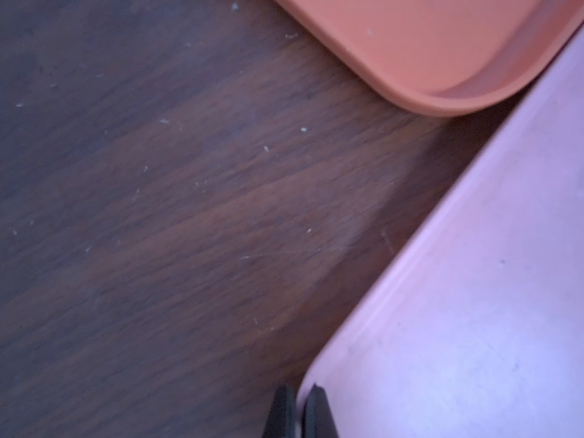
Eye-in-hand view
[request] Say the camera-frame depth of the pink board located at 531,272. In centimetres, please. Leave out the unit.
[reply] 9
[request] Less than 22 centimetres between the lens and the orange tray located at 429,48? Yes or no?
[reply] yes
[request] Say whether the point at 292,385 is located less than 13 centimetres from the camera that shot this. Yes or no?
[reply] yes
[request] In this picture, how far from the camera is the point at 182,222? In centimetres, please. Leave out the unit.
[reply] 10
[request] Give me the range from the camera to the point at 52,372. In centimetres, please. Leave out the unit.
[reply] 10
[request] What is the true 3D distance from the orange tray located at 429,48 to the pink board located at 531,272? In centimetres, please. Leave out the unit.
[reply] 8
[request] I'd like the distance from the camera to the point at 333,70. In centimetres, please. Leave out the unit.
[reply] 9
